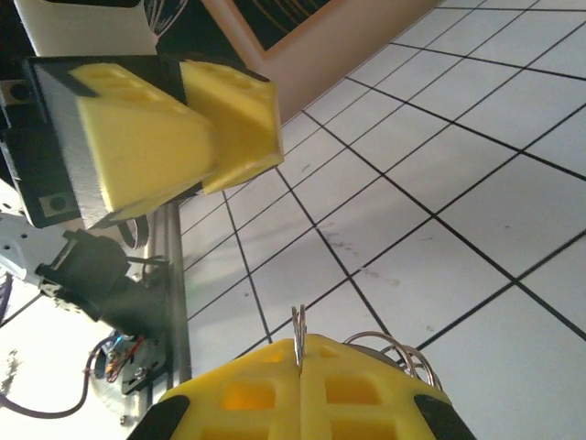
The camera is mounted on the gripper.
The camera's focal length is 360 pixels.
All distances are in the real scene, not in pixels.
<question>Calculate the distance from the spot at pixel (x=179, y=216) to the spot at pixel (x=331, y=349).</question>
<answer>63.2 cm</answer>
<question>Quick check: how far is the spot at pixel (x=238, y=346) from the spot at pixel (x=283, y=85)?</question>
<answer>50.3 cm</answer>
<question>I need to know which of the spot at pixel (x=266, y=371) and the spot at pixel (x=238, y=346) is farther from the camera.</question>
<answer>the spot at pixel (x=238, y=346)</answer>
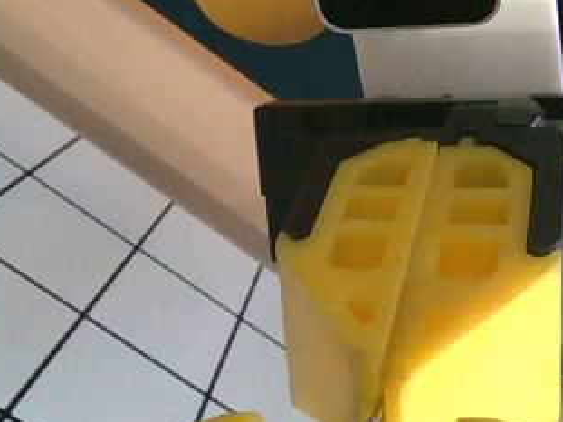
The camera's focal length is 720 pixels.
<question>Calculate the distance from the spot at pixel (x=28, y=11) to the spot at pixel (x=335, y=276).</question>
<answer>67.1 cm</answer>
<question>Quick check: how far is the spot at pixel (x=154, y=149) from the spot at pixel (x=113, y=383)?</question>
<answer>32.9 cm</answer>
<question>I need to know which of the spot at pixel (x=113, y=383) and the spot at pixel (x=335, y=276) is farther from the camera.</question>
<answer>the spot at pixel (x=113, y=383)</answer>
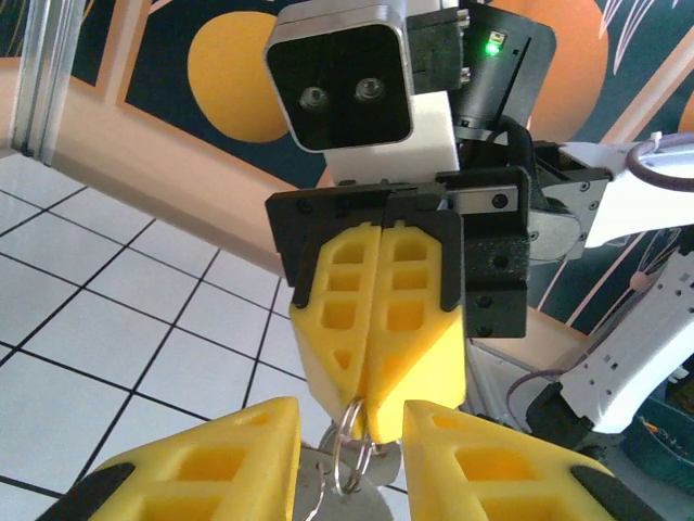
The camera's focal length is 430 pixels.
<question>Calculate the distance from the spot at pixel (x=153, y=128) to the spot at pixel (x=497, y=35).</question>
<answer>58.6 cm</answer>
<question>Quick check: how far is the spot at pixel (x=155, y=261) from the spot at pixel (x=357, y=34)?</question>
<answer>49.1 cm</answer>
<question>I need to know which of the spot at pixel (x=562, y=394) and the spot at pixel (x=357, y=34) is farther from the camera.</question>
<answer>the spot at pixel (x=562, y=394)</answer>
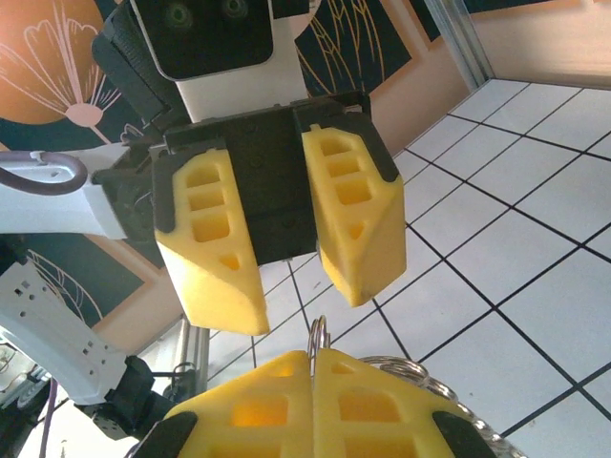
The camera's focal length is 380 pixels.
<question>Calculate the distance from the spot at pixel (x=593, y=96) to the spot at pixel (x=143, y=378).</question>
<answer>70.6 cm</answer>
<question>Quick check: how far is the spot at pixel (x=400, y=61) from the spot at pixel (x=60, y=67)?</question>
<answer>58.8 cm</answer>
<question>I need to know which of the spot at pixel (x=603, y=246) and the spot at pixel (x=593, y=96) is farther from the camera.</question>
<answer>the spot at pixel (x=593, y=96)</answer>
